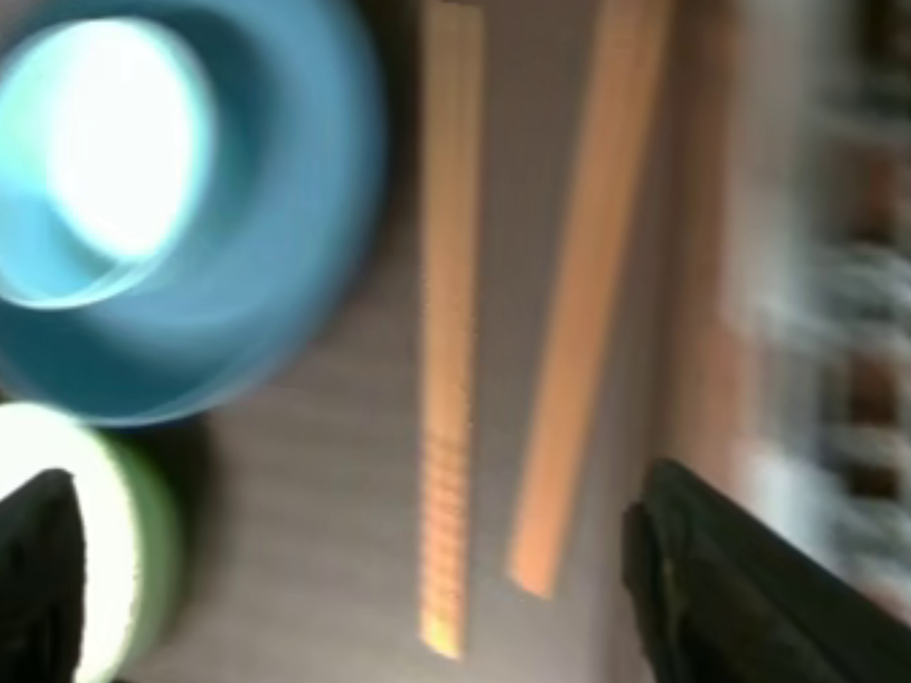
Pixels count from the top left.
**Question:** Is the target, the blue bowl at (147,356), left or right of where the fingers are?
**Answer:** left

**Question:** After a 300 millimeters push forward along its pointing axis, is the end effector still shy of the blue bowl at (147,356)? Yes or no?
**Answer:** no

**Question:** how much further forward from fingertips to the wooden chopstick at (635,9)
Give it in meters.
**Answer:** about 0.254 meters

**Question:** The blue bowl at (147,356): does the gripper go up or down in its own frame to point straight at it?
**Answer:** down

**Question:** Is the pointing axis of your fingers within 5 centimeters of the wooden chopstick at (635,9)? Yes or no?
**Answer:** no

